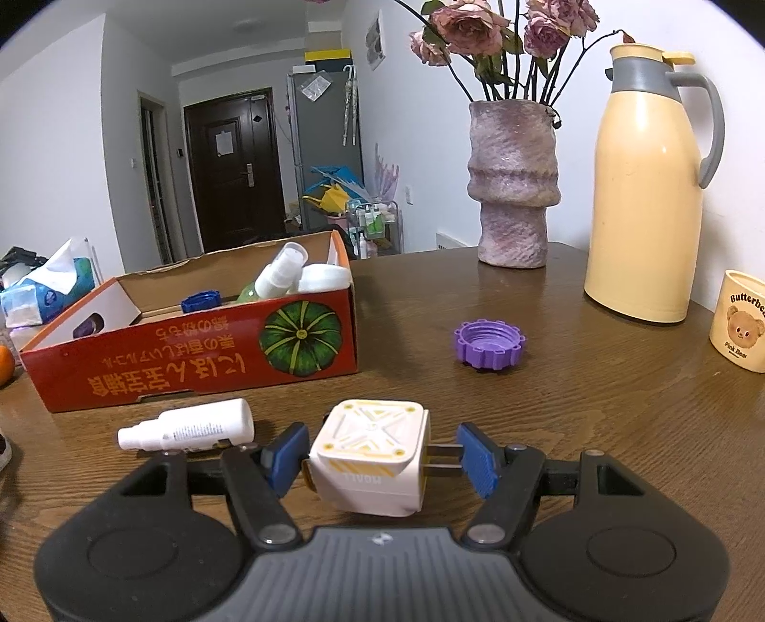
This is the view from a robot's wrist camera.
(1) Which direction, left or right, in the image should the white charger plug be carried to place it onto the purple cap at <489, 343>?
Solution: right
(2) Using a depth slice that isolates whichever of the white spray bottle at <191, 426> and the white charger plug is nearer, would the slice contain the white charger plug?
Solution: yes
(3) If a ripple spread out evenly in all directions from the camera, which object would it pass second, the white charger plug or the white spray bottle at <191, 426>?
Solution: the white spray bottle
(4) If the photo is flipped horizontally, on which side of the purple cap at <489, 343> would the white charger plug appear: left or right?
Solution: right
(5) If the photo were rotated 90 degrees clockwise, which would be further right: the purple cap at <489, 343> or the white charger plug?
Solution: the purple cap
